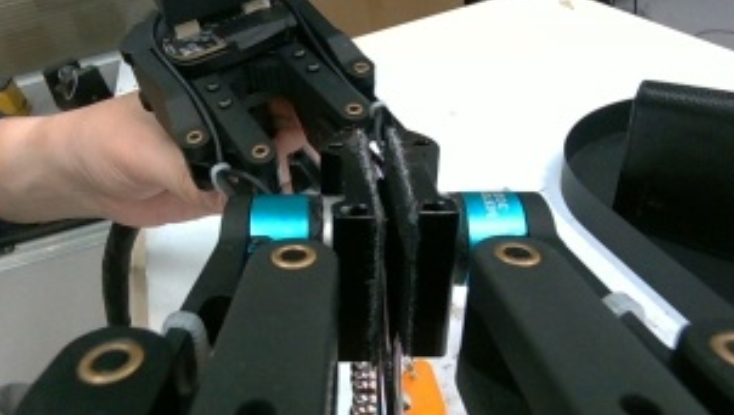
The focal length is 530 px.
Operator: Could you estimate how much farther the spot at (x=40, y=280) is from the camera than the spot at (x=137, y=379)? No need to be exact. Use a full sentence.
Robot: Relative to the spot at (x=137, y=379), the spot at (x=40, y=280) is further back by 1.4 m.
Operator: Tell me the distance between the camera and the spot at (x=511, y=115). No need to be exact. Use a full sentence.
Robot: The estimated depth of the spot at (x=511, y=115) from the camera is 0.5 m.
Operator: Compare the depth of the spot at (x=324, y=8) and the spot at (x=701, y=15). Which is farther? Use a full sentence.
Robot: Between the spot at (x=324, y=8) and the spot at (x=701, y=15), the greater distance from the camera belongs to the spot at (x=701, y=15).
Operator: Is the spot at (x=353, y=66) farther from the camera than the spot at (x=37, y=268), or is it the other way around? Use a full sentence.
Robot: From the camera's viewpoint, the farther of the spot at (x=353, y=66) and the spot at (x=37, y=268) is the spot at (x=37, y=268).
